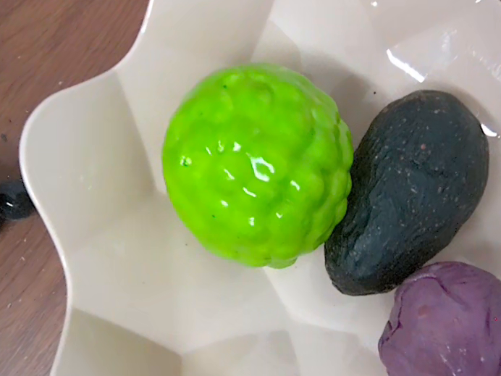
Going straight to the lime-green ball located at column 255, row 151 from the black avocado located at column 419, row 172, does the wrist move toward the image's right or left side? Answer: Left.
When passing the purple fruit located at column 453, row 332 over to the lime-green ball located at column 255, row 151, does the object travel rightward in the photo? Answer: No.
